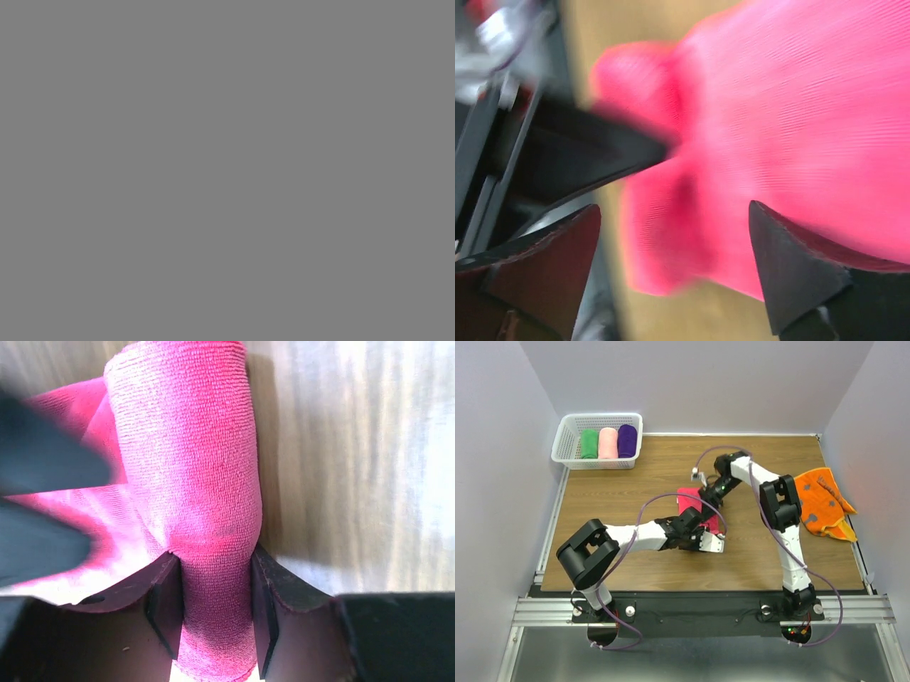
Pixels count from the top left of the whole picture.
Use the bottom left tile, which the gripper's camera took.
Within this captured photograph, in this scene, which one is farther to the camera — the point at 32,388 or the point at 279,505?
the point at 32,388

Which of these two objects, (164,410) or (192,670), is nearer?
(164,410)

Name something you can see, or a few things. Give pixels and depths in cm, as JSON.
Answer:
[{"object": "hot-pink cloth towel", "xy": [192, 448], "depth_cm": 10.5}]

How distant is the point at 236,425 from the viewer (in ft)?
0.350

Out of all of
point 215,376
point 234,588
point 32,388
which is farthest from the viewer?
point 32,388

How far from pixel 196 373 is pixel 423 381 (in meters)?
0.082

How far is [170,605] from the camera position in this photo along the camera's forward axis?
0.100 metres

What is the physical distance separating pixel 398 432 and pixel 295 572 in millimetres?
82

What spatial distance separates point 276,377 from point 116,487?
105 mm

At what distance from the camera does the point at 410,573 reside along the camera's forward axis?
0.415 feet

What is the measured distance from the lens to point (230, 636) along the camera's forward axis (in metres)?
0.130

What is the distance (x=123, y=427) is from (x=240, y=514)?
2.34 inches

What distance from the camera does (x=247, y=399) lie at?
0.112m

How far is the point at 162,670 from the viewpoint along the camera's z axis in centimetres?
9.0

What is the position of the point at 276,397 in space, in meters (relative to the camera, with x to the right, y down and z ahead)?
(0.020, -0.052, 0.121)

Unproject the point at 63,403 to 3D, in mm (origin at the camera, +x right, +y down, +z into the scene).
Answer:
(-89, -60, 148)

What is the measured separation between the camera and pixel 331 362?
0.356 ft

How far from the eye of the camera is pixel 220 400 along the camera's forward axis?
102 mm
